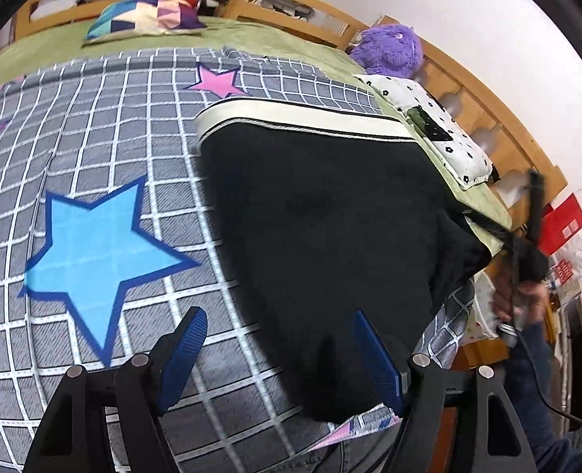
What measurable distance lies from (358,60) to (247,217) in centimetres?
136.0

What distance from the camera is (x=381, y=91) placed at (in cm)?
85.3

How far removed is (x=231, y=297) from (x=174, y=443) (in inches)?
4.96

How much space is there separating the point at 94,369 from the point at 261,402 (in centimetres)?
12.6

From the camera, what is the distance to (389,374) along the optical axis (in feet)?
0.226

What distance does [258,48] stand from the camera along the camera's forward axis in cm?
60.2

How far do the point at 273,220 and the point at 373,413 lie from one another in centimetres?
21.5

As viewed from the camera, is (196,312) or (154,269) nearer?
(196,312)

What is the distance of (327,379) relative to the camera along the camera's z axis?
146 millimetres

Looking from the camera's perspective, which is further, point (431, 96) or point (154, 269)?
point (431, 96)

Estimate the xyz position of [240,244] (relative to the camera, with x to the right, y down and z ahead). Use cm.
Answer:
(-3.9, 0.6, 18.7)

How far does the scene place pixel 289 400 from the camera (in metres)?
0.162

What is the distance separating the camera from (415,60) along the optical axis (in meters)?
0.898

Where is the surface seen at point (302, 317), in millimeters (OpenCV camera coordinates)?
(8, 56, 164)

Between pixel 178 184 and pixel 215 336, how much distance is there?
0.493ft

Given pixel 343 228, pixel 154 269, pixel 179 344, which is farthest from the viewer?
pixel 343 228

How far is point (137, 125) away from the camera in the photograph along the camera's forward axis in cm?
24.5

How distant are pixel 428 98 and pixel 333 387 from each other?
1.285 metres

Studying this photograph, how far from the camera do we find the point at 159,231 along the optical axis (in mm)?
190

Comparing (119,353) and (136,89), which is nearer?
(119,353)

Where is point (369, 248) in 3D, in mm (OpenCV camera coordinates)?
(69, 10, 209)

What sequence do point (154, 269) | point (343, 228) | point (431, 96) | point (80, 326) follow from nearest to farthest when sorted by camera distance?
point (80, 326) < point (154, 269) < point (343, 228) < point (431, 96)

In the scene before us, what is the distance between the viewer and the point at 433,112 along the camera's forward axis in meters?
0.878
